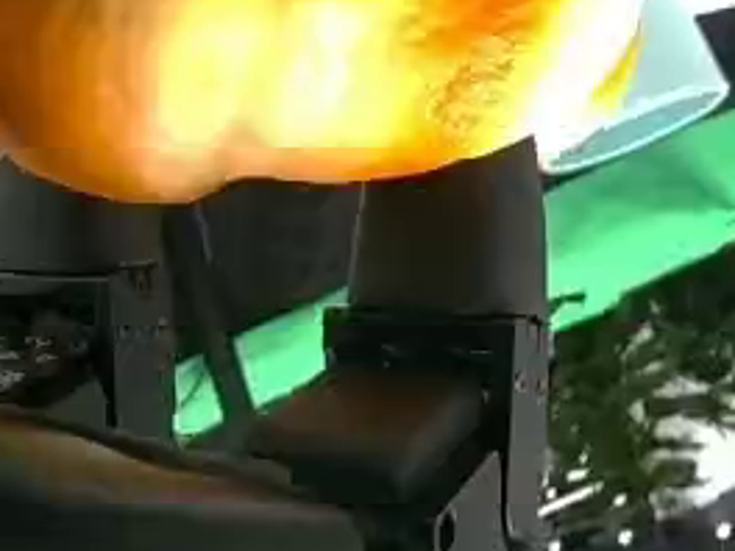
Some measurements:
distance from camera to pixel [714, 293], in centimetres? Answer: approximately 431.4 cm
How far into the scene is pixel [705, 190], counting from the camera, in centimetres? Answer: approximately 100.3 cm
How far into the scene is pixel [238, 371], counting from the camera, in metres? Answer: approximately 0.777 m
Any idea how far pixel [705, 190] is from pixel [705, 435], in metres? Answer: approximately 3.711 m
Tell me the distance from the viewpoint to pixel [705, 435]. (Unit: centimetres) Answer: approximately 447.8 cm
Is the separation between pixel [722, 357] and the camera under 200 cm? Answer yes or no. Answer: no
